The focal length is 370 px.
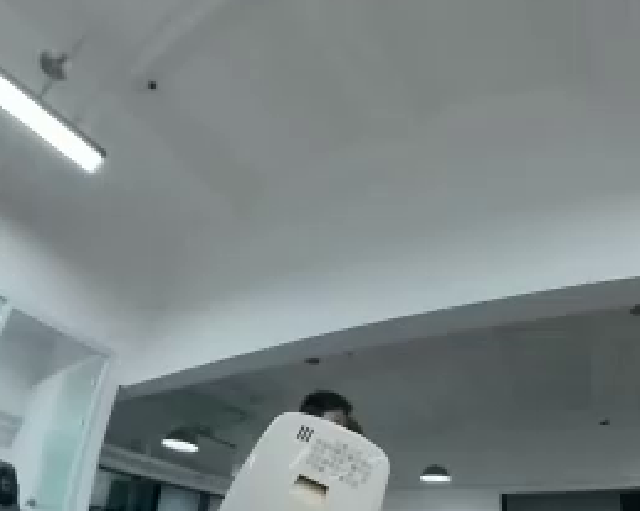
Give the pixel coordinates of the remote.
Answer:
[297,497]

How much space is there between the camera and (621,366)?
3.698m

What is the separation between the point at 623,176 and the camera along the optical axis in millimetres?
1778

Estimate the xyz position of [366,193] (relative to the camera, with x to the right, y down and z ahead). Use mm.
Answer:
(330, -450, 2794)

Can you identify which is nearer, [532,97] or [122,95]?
[532,97]

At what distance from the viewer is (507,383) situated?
436.1 centimetres

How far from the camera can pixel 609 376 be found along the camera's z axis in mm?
3858

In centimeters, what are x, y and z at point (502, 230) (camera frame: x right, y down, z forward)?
(96.9, -17.7, 193.6)

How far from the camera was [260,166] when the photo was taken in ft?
11.056

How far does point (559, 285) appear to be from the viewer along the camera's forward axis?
5.026 feet

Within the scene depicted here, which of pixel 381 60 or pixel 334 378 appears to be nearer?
pixel 381 60

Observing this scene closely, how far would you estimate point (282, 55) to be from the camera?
280.7 cm

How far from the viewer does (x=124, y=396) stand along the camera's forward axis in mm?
3292

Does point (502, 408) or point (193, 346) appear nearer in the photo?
point (193, 346)

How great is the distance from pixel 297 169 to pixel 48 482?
3.624 metres

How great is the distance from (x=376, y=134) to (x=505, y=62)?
3.542 feet

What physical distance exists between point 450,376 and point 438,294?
3.100 m

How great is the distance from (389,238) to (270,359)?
109.2cm
